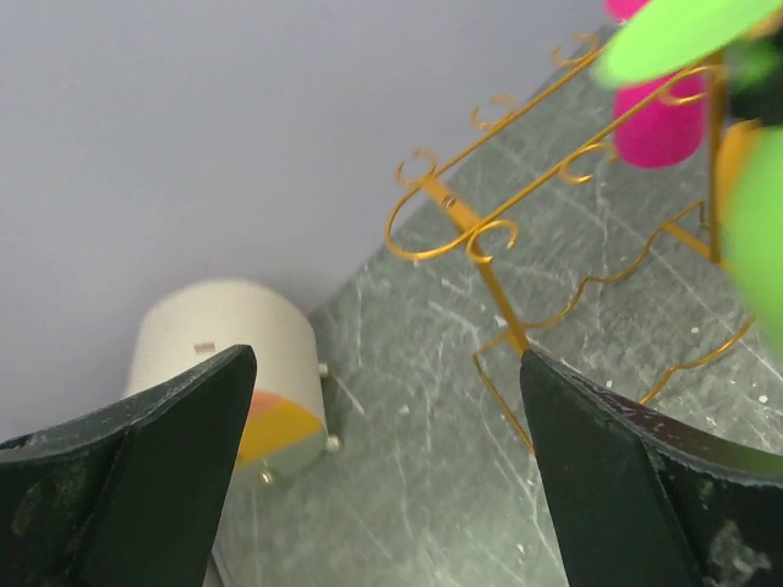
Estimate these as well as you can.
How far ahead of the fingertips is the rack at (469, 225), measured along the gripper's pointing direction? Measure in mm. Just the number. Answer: 163
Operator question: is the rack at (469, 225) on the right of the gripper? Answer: Yes.
